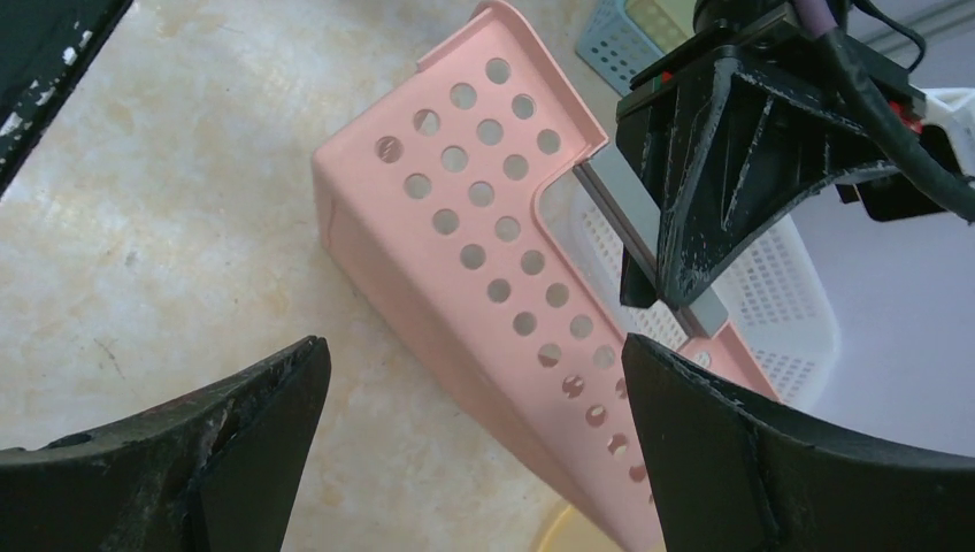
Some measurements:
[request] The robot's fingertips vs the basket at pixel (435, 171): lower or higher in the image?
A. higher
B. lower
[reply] B. lower
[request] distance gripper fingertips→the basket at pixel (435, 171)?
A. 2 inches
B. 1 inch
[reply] A. 2 inches
